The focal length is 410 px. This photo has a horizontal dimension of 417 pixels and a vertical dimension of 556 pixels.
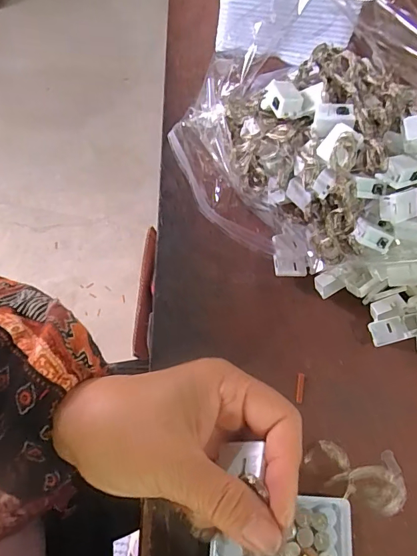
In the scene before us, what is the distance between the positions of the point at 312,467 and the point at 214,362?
0.071 meters

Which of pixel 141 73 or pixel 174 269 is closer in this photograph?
pixel 174 269

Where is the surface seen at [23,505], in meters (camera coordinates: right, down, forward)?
(-0.141, 0.176, 0.328)

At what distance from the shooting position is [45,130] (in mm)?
1350

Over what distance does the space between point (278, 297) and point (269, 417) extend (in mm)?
160

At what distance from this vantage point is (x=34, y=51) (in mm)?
1432

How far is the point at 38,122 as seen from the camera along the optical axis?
1367 mm

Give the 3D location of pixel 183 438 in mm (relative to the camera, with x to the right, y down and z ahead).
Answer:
(-11, 71, 183)

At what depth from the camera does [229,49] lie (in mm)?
419

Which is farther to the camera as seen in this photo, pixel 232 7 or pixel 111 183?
pixel 111 183

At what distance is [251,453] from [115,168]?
1.225 meters

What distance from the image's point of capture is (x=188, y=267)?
355 millimetres

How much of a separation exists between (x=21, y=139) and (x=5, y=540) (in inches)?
49.67

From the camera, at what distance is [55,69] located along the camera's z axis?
4.601 ft

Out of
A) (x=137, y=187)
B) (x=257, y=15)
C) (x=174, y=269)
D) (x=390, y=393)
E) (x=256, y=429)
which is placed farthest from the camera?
(x=137, y=187)

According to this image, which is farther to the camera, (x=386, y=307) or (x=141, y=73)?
(x=141, y=73)

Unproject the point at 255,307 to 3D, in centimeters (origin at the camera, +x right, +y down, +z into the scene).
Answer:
(4.0, 2.5, 34.2)

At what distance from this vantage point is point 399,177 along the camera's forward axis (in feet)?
0.830

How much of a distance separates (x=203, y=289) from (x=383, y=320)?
149 millimetres

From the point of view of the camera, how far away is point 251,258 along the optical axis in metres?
0.352

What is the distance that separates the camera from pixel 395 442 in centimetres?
29.6

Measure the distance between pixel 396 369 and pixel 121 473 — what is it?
9.04 inches

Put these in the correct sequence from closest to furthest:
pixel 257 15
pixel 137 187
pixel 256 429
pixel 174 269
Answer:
pixel 256 429 < pixel 174 269 < pixel 257 15 < pixel 137 187
